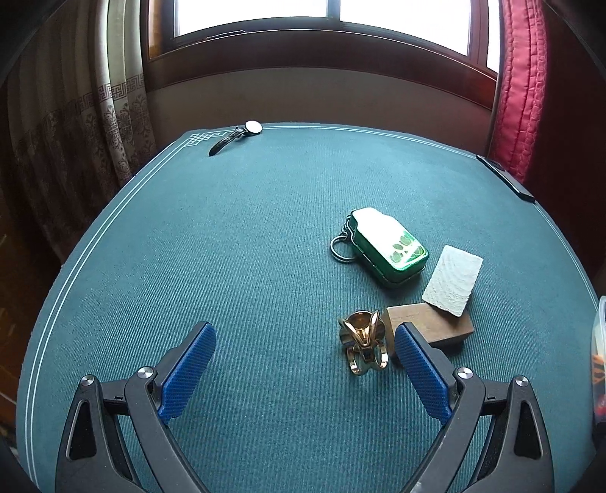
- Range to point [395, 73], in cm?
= 43.3
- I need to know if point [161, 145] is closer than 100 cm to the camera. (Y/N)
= Y
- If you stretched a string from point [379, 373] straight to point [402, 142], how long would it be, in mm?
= 399
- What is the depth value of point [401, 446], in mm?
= 85
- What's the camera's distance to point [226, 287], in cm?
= 15.4
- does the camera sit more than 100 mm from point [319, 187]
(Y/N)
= Y
